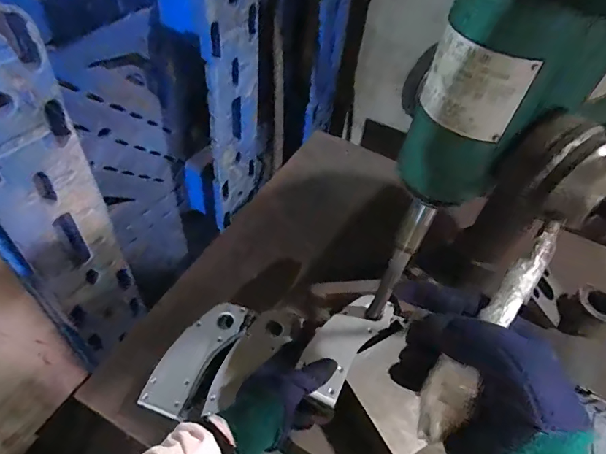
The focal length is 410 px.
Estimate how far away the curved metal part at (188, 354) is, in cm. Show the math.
Endpoints: (231, 303), (157, 413)
True span ≈ 18.5 cm
Span in the image = √((231 − 157)² + (413 − 303)²) = 133 px
Distance = focal length × true span ÷ span in the image = 410 × 18.5 ÷ 133 = 57.0 cm
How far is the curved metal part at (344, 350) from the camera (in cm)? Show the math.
Endpoints: (389, 302), (321, 402)
True span ≈ 15.9 cm
Span in the image = √((389 − 321)² + (402 − 302)²) = 121 px
Distance = focal length × true span ÷ span in the image = 410 × 15.9 ÷ 121 = 53.9 cm
